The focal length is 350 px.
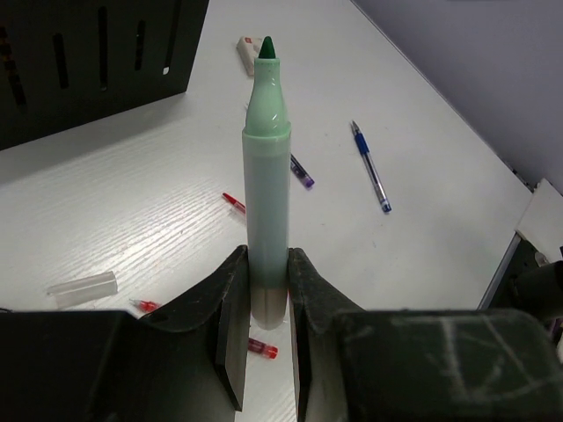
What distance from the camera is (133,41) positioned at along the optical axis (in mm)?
271

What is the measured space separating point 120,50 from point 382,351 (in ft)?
1.014

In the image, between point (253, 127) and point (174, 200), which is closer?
point (253, 127)

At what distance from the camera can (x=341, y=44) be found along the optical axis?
0.555 metres

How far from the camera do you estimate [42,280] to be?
0.243m

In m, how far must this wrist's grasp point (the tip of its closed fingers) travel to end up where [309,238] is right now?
0.208

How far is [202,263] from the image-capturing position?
11.71 inches

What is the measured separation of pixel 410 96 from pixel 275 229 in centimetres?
54.5

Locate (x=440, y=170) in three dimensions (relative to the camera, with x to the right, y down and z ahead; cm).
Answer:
(23.2, -6.8, 50.9)

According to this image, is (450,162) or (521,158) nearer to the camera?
(450,162)

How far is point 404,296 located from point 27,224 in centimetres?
35.3

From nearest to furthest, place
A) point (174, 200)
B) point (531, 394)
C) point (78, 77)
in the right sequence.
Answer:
point (531, 394), point (78, 77), point (174, 200)

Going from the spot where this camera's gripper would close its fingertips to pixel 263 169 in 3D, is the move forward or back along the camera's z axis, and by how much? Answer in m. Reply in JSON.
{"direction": "back", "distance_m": 0.049}

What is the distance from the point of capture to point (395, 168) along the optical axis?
466mm

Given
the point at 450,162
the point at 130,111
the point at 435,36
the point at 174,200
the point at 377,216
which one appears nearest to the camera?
the point at 174,200

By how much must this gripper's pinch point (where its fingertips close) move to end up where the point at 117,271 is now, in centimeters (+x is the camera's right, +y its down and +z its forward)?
(-12.4, 2.7, 11.7)

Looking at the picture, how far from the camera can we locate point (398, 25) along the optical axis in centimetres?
66.1

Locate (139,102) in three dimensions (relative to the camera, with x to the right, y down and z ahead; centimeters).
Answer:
(-14.2, -11.1, 33.5)

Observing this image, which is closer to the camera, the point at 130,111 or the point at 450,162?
the point at 130,111

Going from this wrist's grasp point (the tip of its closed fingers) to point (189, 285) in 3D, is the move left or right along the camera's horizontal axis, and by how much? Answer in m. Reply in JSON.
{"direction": "left", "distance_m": 0.072}

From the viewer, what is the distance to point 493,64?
593mm

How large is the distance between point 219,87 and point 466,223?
1.230 ft

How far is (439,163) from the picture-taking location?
0.515 m

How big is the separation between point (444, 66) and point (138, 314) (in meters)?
0.668

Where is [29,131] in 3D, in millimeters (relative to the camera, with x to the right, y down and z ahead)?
(-203, -68, 272)

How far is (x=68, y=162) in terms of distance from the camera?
0.288m

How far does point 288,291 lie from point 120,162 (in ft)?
0.882
